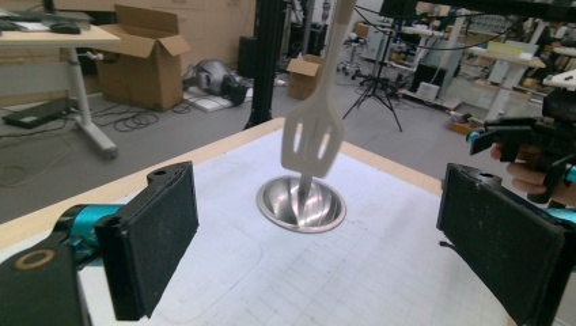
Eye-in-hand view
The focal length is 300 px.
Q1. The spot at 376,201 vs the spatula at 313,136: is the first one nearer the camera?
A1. nope

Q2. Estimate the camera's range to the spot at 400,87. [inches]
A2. 150.6 in

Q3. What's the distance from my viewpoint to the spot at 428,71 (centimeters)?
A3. 358.8 cm

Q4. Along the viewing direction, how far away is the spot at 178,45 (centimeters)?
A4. 208.8 cm

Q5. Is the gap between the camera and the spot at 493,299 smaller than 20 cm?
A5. nope

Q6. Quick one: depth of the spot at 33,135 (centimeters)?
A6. 170.1 cm

